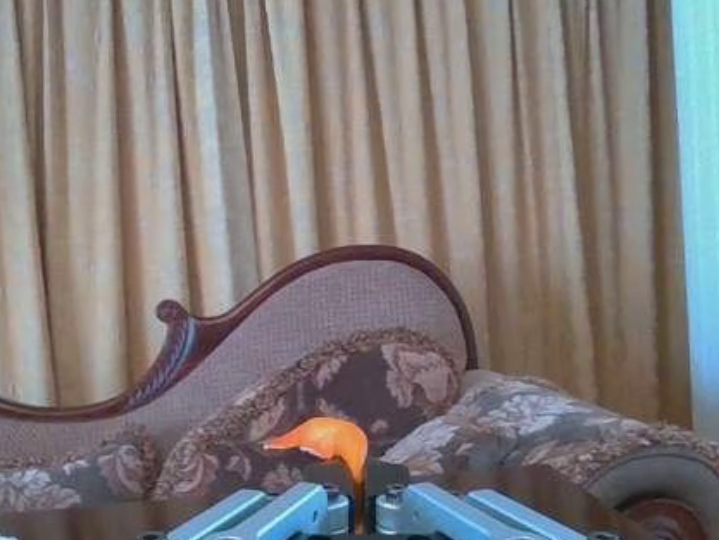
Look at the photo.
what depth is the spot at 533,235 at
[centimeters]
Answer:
249.5 cm
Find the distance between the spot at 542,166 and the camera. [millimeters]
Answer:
2493 mm
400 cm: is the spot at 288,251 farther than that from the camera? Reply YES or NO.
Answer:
NO
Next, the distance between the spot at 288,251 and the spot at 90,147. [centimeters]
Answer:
74.9 cm
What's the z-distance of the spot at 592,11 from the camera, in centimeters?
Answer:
252.7 cm
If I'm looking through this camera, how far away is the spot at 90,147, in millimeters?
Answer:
2243 mm
